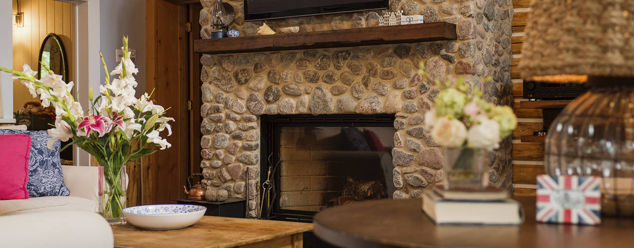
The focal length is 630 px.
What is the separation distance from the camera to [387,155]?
4.22 m

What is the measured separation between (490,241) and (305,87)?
10.8ft

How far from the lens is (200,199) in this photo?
466cm

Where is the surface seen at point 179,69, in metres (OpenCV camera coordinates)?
(-1.30, -0.51, 5.95)

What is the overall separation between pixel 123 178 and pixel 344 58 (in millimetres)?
2029

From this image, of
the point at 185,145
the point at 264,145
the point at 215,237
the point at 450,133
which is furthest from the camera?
the point at 185,145

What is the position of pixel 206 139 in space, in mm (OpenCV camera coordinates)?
(-830, 117, 4766)

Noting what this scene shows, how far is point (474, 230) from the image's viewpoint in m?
1.19

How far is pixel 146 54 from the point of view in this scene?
567 cm

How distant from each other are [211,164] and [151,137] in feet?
7.51

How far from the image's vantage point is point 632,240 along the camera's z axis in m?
1.12

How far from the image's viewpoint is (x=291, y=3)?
428cm

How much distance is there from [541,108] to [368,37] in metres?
1.33

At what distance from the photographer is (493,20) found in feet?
13.4

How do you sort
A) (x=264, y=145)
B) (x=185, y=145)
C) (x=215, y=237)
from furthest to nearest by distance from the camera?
1. (x=185, y=145)
2. (x=264, y=145)
3. (x=215, y=237)

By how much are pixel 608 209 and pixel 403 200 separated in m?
0.50

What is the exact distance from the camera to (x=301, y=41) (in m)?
4.06

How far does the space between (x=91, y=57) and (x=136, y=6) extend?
698mm

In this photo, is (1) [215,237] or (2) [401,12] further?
(2) [401,12]

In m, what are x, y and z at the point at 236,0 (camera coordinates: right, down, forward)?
(-0.59, -0.90, 4.63)

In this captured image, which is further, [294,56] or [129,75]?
[294,56]

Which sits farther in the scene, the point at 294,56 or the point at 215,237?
the point at 294,56

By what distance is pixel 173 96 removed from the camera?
19.3ft
